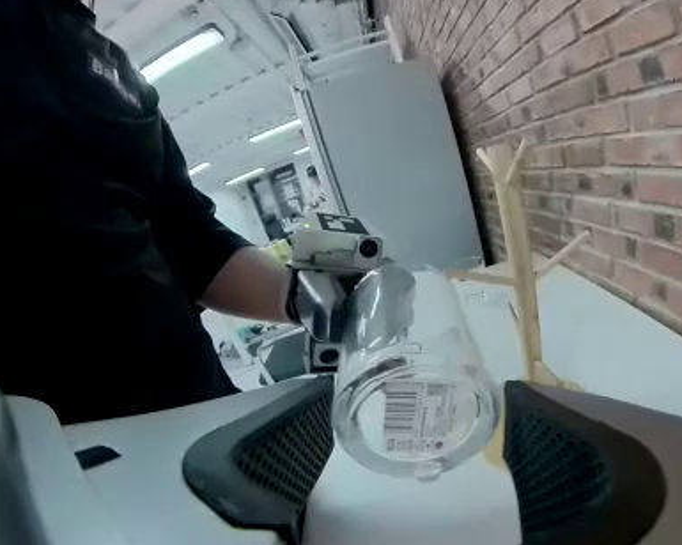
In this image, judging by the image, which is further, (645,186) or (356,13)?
(356,13)

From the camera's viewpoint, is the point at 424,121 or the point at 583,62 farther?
the point at 424,121

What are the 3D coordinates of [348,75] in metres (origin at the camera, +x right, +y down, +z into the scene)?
(-0.010, -0.735, 0.872)

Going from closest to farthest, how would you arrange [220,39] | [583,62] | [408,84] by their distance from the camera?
[583,62]
[408,84]
[220,39]

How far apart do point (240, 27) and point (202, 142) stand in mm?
2794

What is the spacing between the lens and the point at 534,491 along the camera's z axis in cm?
5.7

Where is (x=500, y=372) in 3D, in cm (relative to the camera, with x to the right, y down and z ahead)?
(24.9, 17.0, 37.0)

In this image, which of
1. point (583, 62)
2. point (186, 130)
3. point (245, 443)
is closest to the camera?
point (245, 443)

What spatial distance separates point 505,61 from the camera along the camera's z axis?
0.466 meters

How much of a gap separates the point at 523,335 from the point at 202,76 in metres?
3.760

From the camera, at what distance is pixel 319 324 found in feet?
0.512

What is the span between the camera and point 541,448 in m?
0.055

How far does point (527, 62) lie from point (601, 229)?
1.344 ft

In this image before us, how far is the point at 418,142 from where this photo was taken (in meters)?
0.917

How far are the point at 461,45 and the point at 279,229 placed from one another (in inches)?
153.81

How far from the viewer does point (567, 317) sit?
1.273ft

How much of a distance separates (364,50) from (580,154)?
4.953 feet

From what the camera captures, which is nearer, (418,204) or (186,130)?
(418,204)

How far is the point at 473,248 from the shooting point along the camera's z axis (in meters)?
1.023

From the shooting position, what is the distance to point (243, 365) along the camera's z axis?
2.876 metres

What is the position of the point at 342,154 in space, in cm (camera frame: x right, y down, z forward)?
(-0.7, -44.0, 96.5)

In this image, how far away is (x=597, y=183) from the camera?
331 mm

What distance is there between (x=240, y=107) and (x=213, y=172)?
120.3cm
